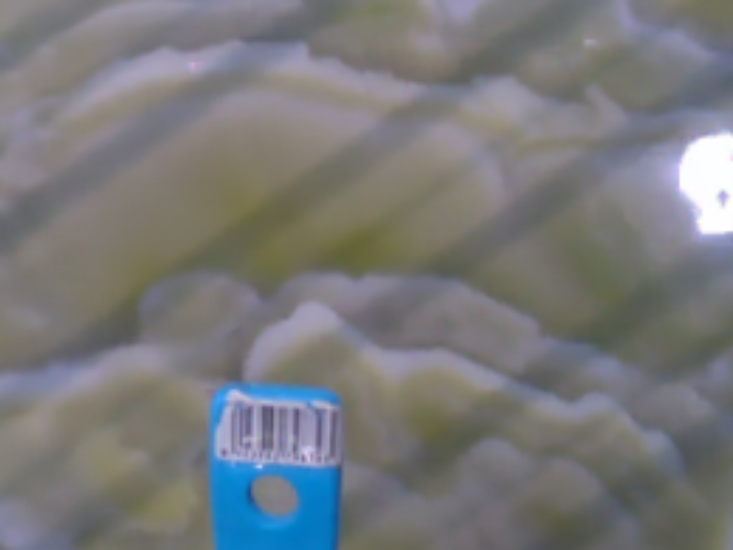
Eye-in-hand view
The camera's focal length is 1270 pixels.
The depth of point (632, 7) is 36.4cm.
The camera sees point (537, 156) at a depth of 35.9cm.
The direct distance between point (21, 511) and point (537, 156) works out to 17.3cm.
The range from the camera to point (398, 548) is 34.8cm.
